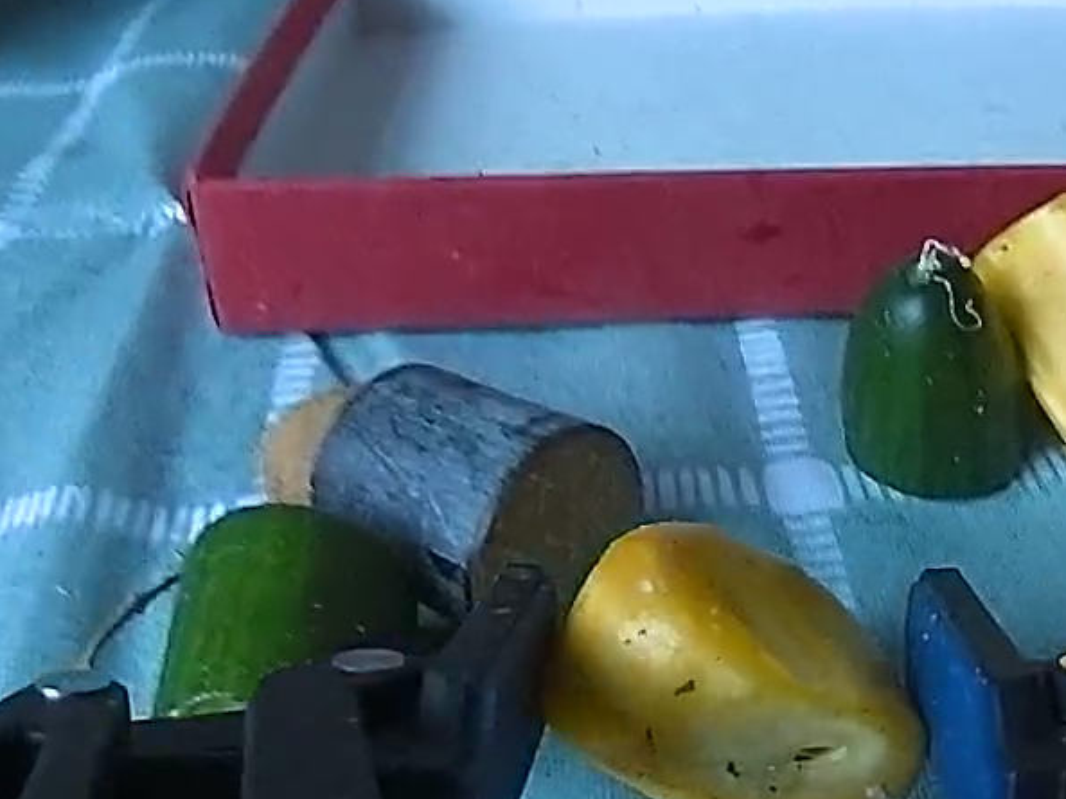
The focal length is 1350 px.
Input: Suppose the green round fruit located at (930, 395) gets nudged to the right in the picture; would it end up more centred?
Output: No.
Input: Would a small pan to the left move the green round fruit located at (930, 395) closer to the edge of the picture?
Output: Yes.
